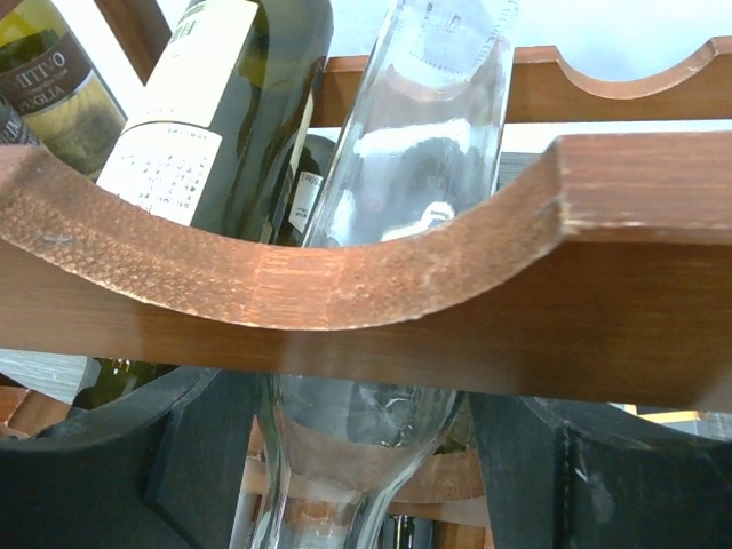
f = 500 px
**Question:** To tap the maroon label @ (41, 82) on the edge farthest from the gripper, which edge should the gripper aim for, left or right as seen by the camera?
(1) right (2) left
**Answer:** (2) left

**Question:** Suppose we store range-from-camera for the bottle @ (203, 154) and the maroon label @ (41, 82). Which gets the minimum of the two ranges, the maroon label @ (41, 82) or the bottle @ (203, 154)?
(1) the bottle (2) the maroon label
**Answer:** (1) the bottle

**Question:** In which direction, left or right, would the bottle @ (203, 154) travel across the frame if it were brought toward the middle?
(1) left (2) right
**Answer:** (2) right

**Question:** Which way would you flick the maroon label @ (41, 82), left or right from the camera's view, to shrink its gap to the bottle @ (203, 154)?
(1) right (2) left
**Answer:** (1) right

